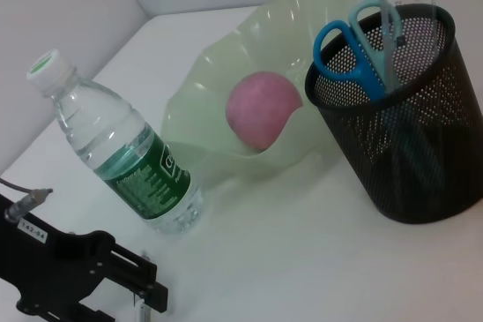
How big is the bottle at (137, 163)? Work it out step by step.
Real size ≈ 18.0 cm
Endpoints: (36, 62), (195, 221)
Apparent size = sqrt((195 - 36)^2 + (221 - 62)^2) = 225 px
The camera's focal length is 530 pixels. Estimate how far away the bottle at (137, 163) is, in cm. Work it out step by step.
Distance from the camera = focal length * real size / apparent size = 530 * 18.0 / 225 = 42.4 cm
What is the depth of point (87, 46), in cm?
88.0
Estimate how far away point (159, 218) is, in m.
0.46
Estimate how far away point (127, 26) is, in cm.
91.1
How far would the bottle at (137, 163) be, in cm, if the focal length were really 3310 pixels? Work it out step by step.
Distance from the camera = focal length * real size / apparent size = 3310 * 18.0 / 225 = 264.8 cm
